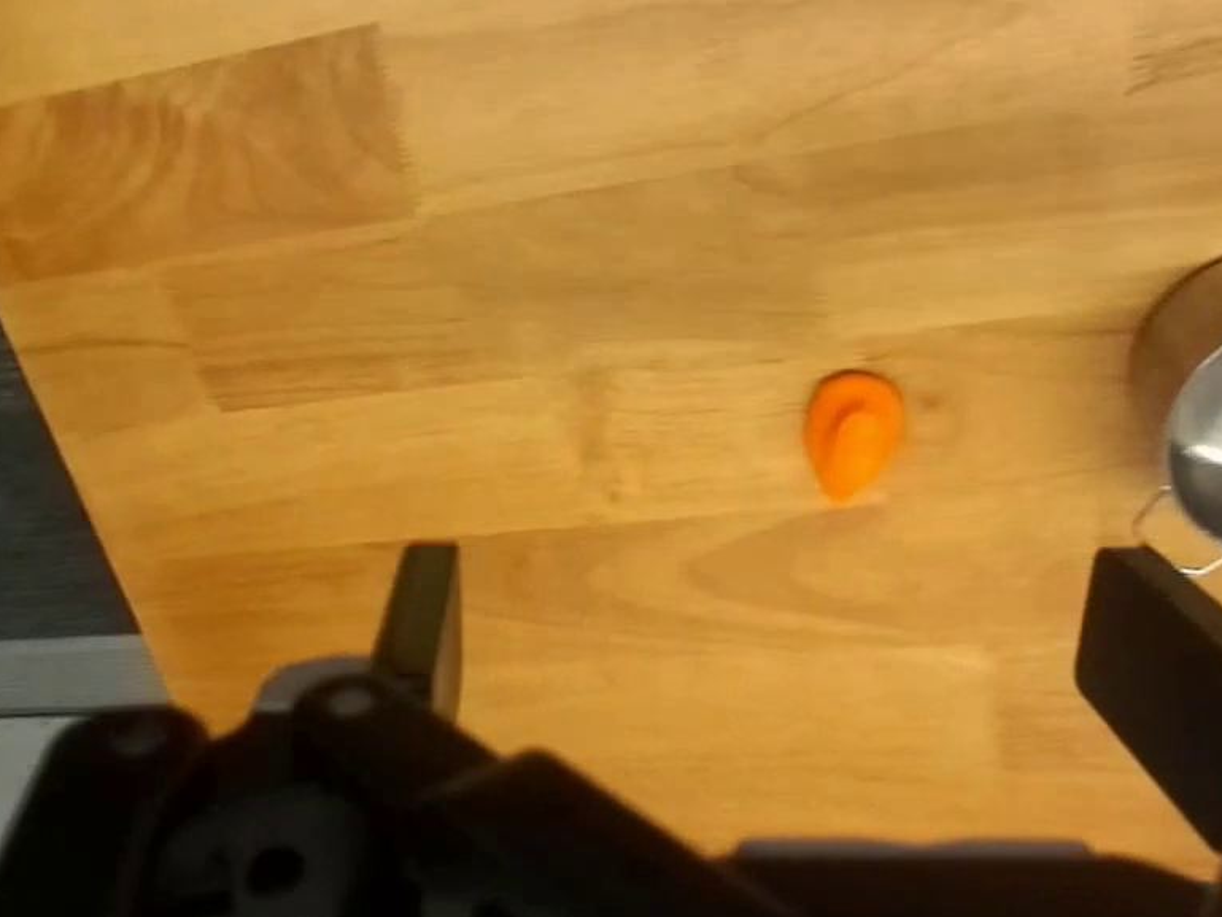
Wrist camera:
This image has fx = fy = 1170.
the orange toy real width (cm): 3.8
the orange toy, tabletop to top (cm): 2.7
